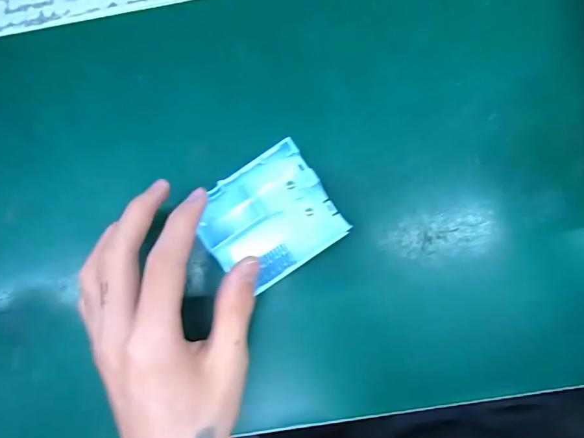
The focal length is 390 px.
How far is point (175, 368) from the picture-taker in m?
0.188

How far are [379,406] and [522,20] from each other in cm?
28.7

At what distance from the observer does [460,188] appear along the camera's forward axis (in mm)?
278

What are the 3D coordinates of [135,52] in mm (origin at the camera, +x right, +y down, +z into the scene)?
(-111, -117, 269)

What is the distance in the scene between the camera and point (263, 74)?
0.271 metres

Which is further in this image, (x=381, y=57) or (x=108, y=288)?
(x=381, y=57)

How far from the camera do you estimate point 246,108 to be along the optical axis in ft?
0.878

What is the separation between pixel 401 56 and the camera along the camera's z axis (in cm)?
27.4

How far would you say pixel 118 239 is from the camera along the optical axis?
199 mm

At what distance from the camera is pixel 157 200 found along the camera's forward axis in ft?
0.722

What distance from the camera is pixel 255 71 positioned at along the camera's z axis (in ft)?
0.887

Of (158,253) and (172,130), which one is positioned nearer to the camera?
(158,253)

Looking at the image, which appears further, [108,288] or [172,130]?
[172,130]

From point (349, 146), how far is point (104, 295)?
0.611 ft

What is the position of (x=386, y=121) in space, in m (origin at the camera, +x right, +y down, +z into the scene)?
(0.066, -0.069, 0.278)

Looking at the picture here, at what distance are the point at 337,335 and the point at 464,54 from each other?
21.6 cm

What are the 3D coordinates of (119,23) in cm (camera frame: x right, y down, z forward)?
(-12.4, -14.0, 27.2)

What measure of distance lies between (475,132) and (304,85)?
120mm

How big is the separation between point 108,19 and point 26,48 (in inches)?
2.46

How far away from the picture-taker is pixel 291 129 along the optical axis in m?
0.275

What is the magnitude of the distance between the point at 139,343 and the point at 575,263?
1.124ft
